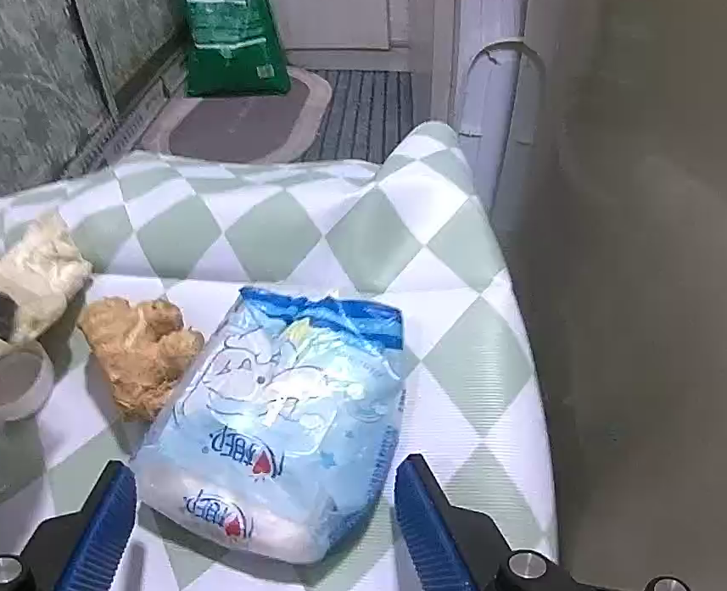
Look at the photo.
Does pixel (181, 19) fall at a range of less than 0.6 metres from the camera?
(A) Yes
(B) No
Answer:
B
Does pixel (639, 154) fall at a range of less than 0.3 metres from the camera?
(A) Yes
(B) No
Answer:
A
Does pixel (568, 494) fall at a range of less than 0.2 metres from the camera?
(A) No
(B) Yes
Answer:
A
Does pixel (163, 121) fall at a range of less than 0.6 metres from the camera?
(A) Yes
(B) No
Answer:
B
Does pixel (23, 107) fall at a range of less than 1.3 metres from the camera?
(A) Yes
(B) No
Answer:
A
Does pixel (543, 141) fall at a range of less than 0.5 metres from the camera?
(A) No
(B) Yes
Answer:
B
